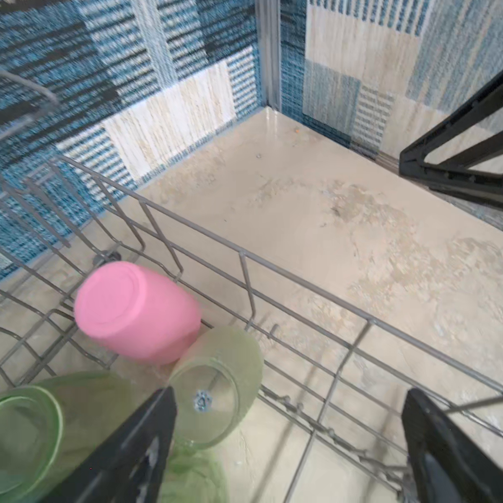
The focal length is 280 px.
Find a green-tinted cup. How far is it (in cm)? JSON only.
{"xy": [215, 379], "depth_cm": 19.3}
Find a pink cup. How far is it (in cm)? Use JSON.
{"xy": [136, 313], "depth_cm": 21.8}
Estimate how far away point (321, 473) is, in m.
0.280
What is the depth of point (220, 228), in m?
0.449
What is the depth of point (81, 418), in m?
0.204
